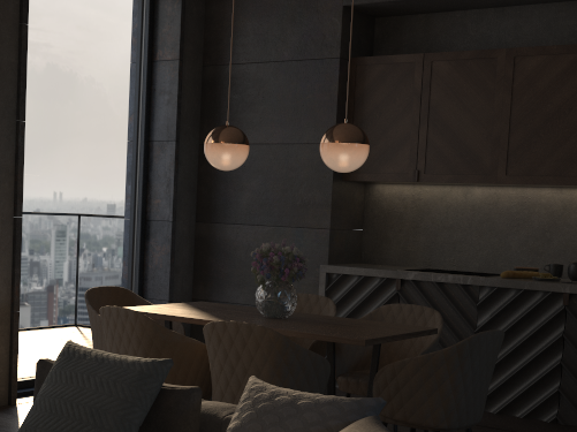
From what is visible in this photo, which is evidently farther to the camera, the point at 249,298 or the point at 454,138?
the point at 249,298

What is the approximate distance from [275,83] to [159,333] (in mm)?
3366

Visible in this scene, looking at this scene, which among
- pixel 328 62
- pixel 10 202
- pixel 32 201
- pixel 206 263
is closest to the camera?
pixel 10 202

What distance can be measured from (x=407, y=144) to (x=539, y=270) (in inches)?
48.2

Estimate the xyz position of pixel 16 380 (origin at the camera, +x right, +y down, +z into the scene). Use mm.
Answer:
(-1734, 1049, 6316)

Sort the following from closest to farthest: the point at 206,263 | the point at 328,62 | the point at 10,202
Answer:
the point at 10,202 < the point at 328,62 < the point at 206,263

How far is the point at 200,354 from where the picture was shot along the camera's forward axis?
4709 mm

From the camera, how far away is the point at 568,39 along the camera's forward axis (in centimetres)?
696

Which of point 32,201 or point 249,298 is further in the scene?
point 249,298

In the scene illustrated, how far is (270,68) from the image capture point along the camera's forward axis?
7.59 metres

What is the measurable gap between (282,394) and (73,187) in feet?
13.6

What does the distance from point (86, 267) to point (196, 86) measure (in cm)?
166

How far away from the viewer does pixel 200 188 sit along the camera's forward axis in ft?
25.9

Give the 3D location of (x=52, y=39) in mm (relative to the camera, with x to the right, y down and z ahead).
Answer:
(-1605, -1198, 6906)

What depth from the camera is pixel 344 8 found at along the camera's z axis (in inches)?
288

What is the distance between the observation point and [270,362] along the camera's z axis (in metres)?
4.29

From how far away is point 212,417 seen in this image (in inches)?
140

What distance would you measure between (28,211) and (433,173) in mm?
2750

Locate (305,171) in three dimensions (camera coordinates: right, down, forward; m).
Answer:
(0.12, -0.32, 7.41)

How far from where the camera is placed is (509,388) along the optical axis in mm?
6504

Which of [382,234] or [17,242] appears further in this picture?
[382,234]

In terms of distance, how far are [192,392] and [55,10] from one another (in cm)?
418

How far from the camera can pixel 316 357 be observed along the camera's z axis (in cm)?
439
